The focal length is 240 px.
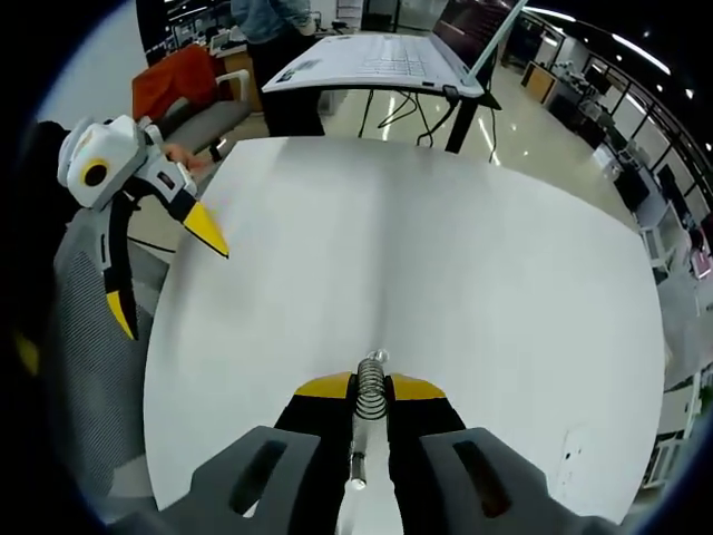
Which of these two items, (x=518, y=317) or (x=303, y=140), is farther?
(x=303, y=140)

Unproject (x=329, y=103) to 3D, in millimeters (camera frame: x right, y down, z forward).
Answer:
(-308, -1392, 1566)

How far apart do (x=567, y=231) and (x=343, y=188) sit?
39.8 centimetres

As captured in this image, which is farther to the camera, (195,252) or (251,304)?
(195,252)

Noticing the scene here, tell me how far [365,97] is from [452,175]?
85.52 inches

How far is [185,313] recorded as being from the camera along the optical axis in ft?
0.717

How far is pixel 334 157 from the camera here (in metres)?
0.328

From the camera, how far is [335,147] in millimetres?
340

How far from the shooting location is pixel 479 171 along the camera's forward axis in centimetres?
34.1

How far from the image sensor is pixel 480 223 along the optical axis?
0.293 metres

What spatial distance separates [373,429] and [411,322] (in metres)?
0.115

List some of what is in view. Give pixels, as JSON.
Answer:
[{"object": "laptop", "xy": [380, 55]}, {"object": "ribbed held spring", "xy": [370, 398]}]

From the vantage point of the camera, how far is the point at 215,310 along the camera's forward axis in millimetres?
225

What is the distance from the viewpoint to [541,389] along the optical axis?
20.3 centimetres

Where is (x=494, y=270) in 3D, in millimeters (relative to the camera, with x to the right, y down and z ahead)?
(159, -2, 265)

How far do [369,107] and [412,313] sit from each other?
7.046ft

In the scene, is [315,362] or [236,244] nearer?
[315,362]

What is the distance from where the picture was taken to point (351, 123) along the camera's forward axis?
1.614 meters
